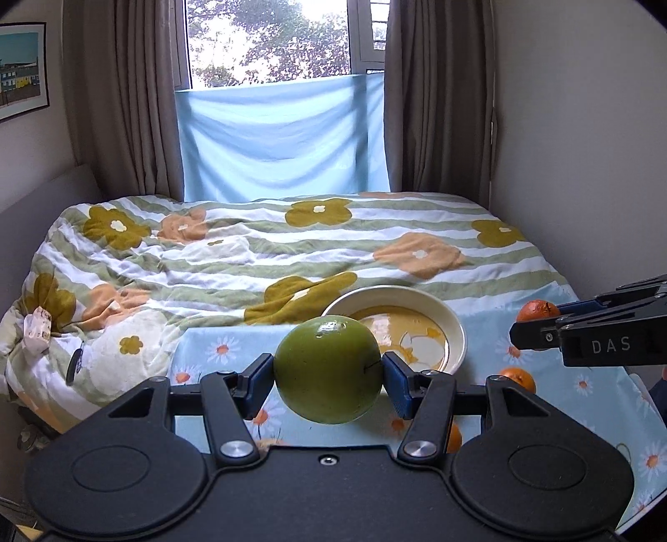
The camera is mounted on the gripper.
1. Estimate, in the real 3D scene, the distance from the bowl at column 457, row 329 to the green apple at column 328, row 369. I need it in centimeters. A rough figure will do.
33 cm
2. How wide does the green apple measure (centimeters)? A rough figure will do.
5 cm
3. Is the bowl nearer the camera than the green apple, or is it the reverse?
the green apple
